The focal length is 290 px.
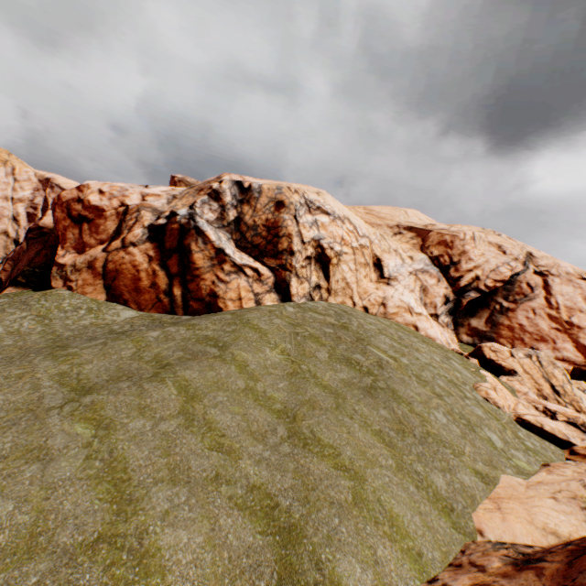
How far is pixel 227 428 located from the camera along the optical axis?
10.9 meters

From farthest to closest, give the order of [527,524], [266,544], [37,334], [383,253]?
[383,253] > [37,334] > [527,524] > [266,544]

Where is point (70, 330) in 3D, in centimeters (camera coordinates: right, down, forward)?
(-1519, 259, 1997)

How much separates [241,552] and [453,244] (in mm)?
38534

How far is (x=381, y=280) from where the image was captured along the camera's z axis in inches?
1352

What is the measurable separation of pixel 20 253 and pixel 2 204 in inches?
962

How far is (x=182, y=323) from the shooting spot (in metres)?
20.1

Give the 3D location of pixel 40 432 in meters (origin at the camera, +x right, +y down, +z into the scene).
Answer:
(-8.13, 4.50, 9.44)

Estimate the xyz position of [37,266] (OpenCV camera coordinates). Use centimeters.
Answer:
(-2698, -275, 3089)

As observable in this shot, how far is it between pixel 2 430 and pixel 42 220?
3420 centimetres

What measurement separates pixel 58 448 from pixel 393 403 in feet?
43.6

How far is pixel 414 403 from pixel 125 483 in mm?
12956

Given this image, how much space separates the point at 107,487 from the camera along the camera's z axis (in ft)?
26.1

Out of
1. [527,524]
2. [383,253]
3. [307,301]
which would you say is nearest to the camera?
[527,524]

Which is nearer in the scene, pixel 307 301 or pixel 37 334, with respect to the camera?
pixel 37 334

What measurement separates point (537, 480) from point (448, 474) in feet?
15.3

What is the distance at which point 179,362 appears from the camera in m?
14.7

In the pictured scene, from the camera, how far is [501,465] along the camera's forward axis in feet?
43.6

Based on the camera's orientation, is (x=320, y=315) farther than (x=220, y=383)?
Yes

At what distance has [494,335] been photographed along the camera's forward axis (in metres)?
36.9

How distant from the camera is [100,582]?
19.4 feet

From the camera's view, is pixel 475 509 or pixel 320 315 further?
pixel 320 315

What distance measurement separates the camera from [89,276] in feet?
83.8
